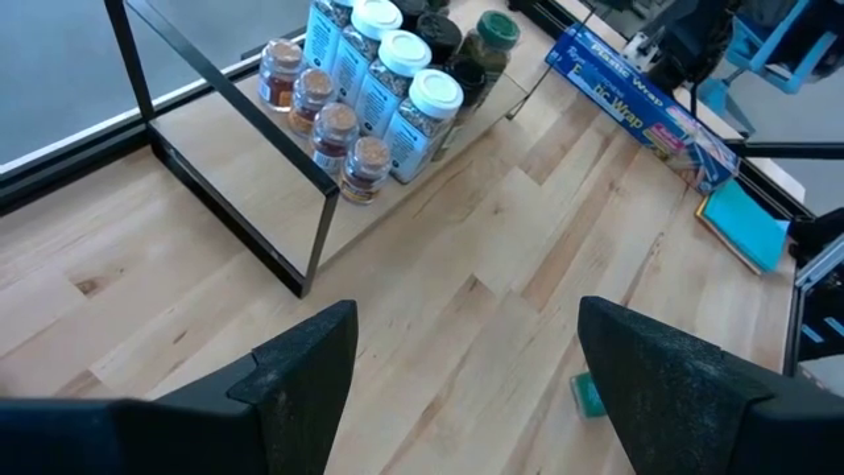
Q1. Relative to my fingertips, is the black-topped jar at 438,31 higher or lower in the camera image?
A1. In the camera image, the black-topped jar at 438,31 appears higher than the fingertips.

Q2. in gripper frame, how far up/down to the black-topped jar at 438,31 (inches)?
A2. You'd move 4.1 in up.

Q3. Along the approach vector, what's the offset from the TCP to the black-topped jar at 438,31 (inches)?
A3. Estimated 13.2 in.

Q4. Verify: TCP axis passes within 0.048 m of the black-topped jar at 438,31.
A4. no

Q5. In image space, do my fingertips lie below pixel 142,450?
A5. No.

